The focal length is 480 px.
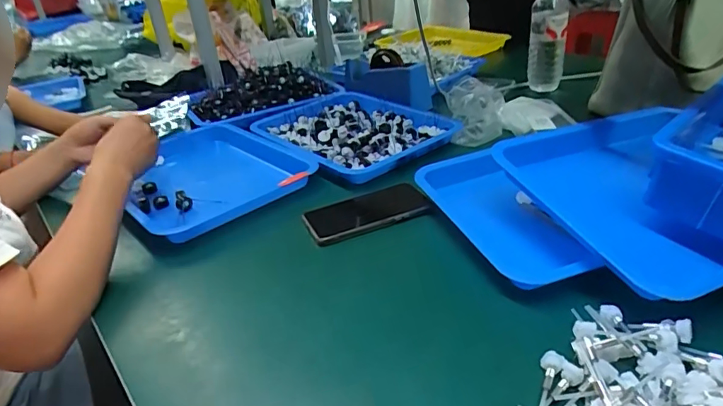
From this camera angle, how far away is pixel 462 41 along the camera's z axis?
1.327 m

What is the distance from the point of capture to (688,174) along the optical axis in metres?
0.437

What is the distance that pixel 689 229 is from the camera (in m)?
0.453

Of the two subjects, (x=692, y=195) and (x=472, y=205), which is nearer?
(x=692, y=195)

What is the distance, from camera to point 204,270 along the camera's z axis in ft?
1.902

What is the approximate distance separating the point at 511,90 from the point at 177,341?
2.717 feet

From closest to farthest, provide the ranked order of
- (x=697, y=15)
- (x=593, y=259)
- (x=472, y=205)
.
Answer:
1. (x=593, y=259)
2. (x=472, y=205)
3. (x=697, y=15)

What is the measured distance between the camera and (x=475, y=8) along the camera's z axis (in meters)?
1.564

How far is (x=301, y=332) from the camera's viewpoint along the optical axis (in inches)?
18.80

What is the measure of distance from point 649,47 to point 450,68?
0.449 m

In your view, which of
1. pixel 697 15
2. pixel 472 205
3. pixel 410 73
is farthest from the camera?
pixel 410 73

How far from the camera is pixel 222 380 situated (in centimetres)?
43.6

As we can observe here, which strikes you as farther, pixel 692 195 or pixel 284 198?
pixel 284 198

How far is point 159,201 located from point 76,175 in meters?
0.142

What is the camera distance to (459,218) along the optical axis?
24.67 inches

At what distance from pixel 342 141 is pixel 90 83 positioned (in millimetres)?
960

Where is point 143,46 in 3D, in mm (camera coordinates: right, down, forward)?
(-748, -537, 1641)

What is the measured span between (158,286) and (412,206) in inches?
12.88

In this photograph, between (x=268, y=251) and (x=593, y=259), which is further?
(x=268, y=251)

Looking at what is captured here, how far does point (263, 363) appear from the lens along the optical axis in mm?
447

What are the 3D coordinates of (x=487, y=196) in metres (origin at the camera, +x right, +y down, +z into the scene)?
(0.169, -0.009, 0.640)

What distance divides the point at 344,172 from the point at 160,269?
293 mm

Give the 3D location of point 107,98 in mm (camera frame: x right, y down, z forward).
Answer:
(-623, -256, 1174)
